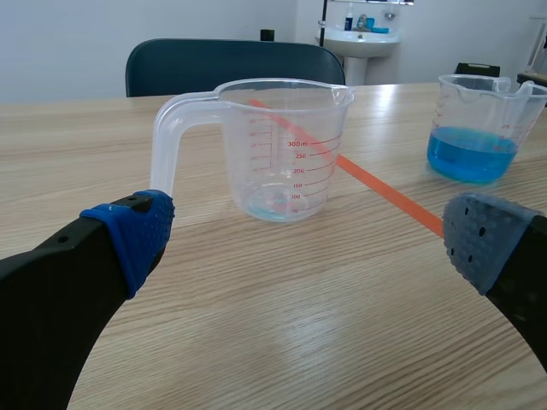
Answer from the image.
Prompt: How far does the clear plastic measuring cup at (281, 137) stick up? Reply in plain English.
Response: I'd say 88 mm.

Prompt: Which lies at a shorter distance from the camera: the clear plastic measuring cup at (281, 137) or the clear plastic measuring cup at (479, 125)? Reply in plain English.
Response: The clear plastic measuring cup at (281, 137), I think.

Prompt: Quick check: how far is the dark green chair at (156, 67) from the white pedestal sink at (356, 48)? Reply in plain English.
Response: Roughly 1738 mm in a straight line.

